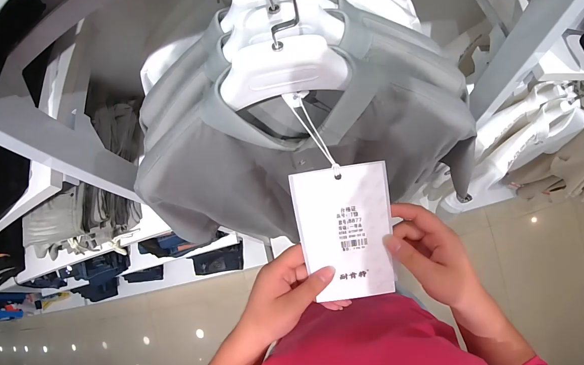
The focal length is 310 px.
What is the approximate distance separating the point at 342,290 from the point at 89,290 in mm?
1618

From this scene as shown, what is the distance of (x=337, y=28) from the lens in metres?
0.29

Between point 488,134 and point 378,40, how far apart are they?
41.9 centimetres

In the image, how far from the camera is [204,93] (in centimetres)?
30.9

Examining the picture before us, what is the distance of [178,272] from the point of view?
1.36 meters

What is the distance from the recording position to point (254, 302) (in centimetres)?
28.4

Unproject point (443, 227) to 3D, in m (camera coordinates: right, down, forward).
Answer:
(0.139, 0.040, 0.260)

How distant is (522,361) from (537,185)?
1124 mm

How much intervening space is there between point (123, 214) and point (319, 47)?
1.962 feet

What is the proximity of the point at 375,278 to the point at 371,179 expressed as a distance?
0.10 meters

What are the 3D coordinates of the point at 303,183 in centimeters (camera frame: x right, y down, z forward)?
(1.1, 0.1, 28.4)

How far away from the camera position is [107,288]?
1.33 meters

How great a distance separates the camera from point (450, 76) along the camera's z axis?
0.33 m

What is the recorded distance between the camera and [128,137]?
66.9 centimetres

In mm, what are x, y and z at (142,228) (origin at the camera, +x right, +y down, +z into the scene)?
(-346, 92, 645)

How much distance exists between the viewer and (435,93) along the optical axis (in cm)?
30.6

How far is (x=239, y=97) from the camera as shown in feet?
0.90
